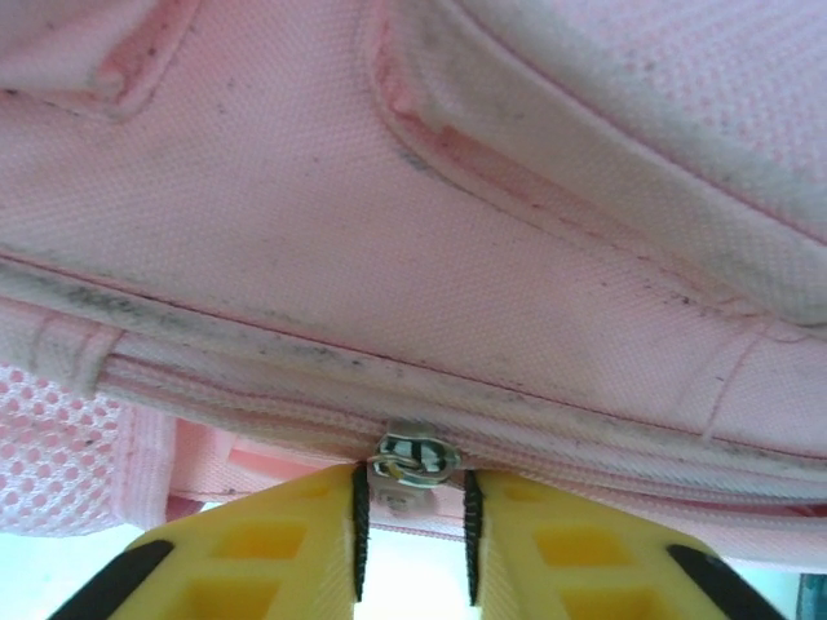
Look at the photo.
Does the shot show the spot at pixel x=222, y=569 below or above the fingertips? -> below
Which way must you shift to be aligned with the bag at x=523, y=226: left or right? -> right
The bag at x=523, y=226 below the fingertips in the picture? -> no
